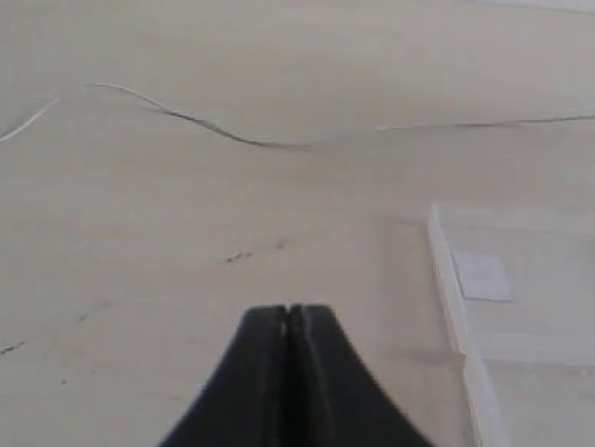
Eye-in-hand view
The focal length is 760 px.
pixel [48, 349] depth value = 13.2 inches.
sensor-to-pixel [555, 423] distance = 13.2 inches.
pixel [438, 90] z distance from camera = 21.7 inches.
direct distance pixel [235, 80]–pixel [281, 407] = 18.1 inches.
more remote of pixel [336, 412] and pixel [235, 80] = Pixel [235, 80].
